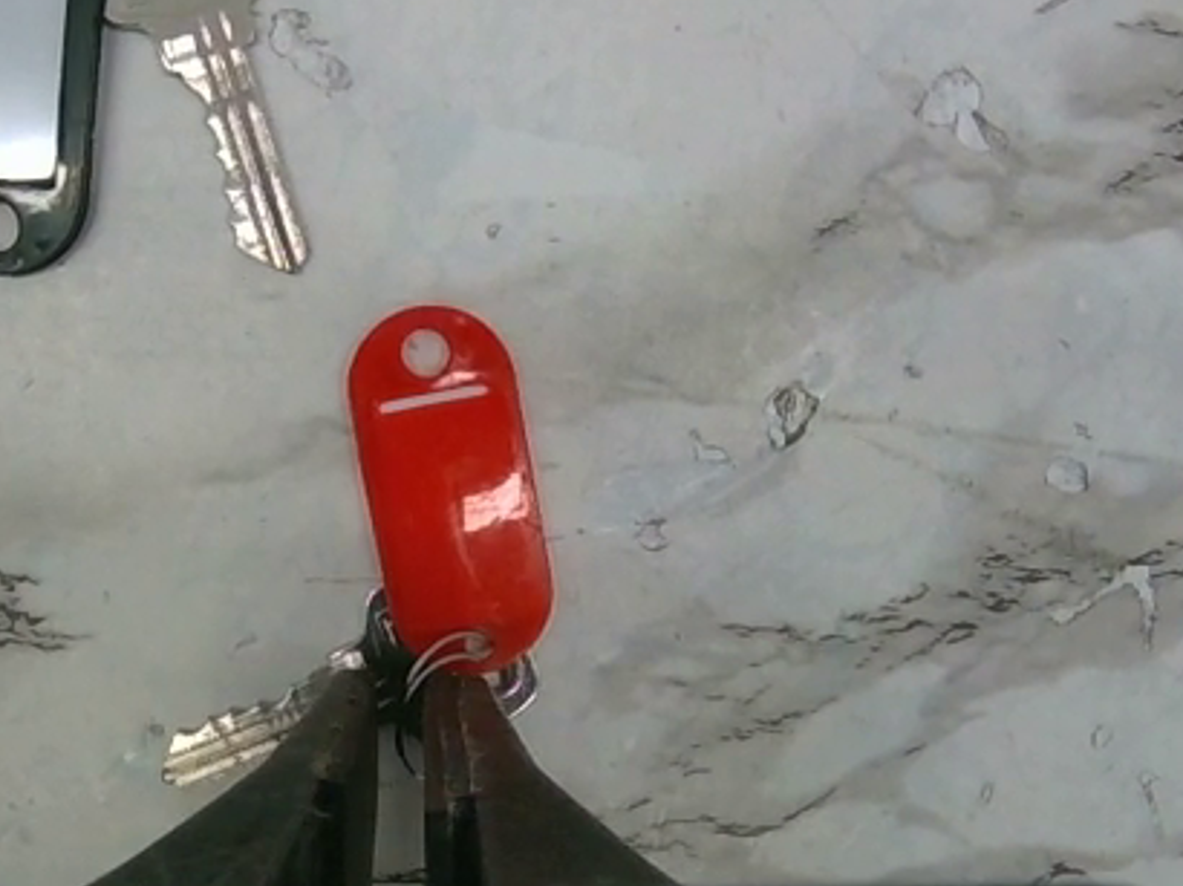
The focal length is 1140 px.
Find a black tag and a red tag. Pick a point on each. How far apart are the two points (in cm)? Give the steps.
Black tag: at (10, 53), depth ≈ 13.8 cm
Red tag: at (451, 497), depth ≈ 15.0 cm
Offset in the image plane ≈ 7.6 cm
Depth offset = 15.0 - 13.8 = 1.2 cm
Straight-line distance = sqrt(offset in the image plane^2 + depth offset^2) = sqrt(7.6^2 + 1.2^2) = 7.7 cm
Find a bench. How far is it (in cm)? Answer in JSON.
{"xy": [970, 290], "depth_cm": 15.4}
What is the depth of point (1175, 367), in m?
0.158
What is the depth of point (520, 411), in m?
0.150
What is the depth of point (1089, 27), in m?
0.149
